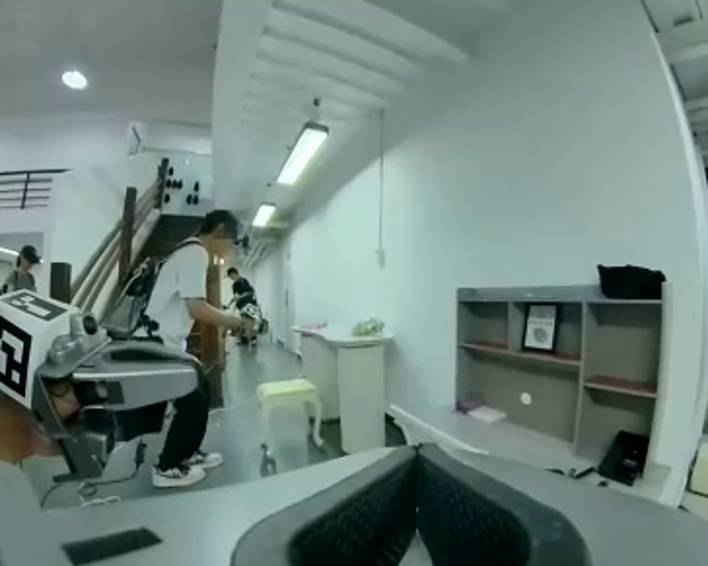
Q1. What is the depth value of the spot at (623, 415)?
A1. 27.5 inches

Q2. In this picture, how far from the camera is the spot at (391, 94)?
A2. 88.6 inches

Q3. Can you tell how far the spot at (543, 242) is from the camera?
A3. 42.1 inches

